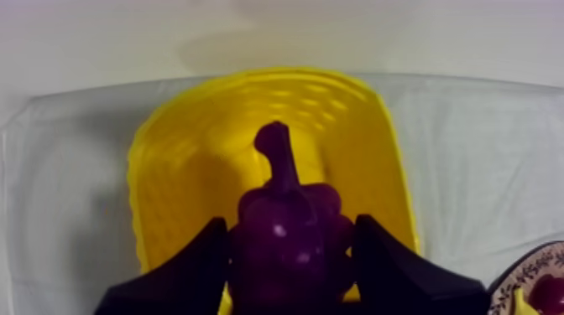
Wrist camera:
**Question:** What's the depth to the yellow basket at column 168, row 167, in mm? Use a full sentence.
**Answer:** From the lens, the yellow basket at column 168, row 167 is about 257mm away.

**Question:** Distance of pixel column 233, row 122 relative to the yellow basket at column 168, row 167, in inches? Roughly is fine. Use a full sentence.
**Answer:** As the crow flies, the yellow basket at column 168, row 167 to pixel column 233, row 122 is 3in.

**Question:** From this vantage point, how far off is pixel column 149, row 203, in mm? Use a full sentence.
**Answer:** The distance between the lens and pixel column 149, row 203 is 218mm.

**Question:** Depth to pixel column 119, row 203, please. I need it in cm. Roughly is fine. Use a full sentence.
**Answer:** Along the camera's viewing axis, pixel column 119, row 203 is 32cm out.

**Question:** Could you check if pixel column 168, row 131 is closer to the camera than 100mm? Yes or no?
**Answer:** no

